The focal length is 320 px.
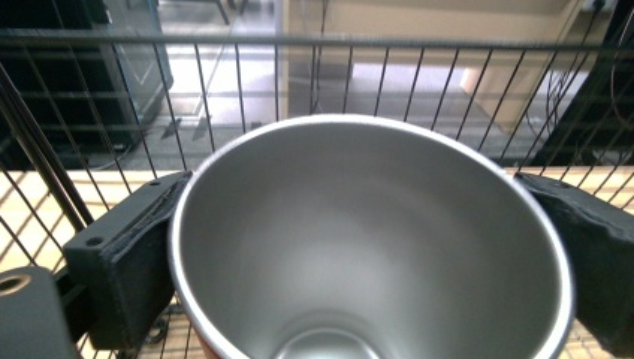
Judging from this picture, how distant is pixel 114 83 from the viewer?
1.10m

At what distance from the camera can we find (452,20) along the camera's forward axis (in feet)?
4.30

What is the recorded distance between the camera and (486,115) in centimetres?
185.2

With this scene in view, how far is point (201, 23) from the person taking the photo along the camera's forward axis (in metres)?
2.75

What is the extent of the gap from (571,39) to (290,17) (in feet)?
3.98

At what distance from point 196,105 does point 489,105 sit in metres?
1.62

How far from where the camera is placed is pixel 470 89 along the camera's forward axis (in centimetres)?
199.7

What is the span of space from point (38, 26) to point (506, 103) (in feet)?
6.32

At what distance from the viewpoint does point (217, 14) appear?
2.93 m

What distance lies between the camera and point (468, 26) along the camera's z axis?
1333 mm

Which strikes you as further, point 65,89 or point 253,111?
point 253,111

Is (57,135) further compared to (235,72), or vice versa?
(235,72)

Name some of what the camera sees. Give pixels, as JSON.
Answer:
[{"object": "steel cup", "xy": [370, 247]}]

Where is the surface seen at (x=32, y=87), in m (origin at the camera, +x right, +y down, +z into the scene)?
(-0.883, -0.285, 1.001)

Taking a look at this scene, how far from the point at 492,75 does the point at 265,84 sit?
1287 mm

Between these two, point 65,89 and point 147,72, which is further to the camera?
point 147,72

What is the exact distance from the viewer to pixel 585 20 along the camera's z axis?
134.6 cm

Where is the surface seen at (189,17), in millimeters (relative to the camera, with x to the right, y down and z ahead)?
(-1120, -1434, 2853)
